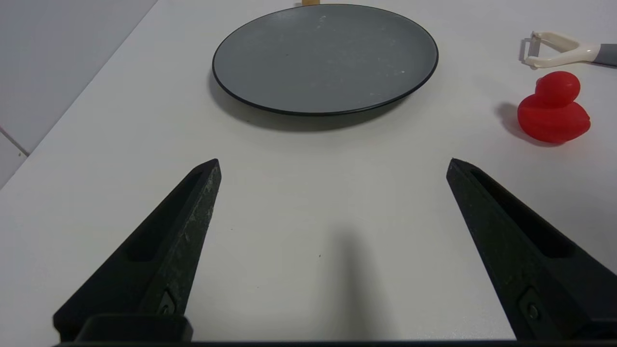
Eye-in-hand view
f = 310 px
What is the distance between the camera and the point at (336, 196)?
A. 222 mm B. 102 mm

A. 222 mm

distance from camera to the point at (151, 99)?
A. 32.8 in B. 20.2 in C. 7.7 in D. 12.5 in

D. 12.5 in

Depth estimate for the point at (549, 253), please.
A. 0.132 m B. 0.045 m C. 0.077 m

C. 0.077 m

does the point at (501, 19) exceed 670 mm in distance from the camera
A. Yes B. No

B. No

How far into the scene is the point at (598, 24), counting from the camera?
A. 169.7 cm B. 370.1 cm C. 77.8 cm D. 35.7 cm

D. 35.7 cm

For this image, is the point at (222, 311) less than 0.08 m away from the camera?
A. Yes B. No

B. No

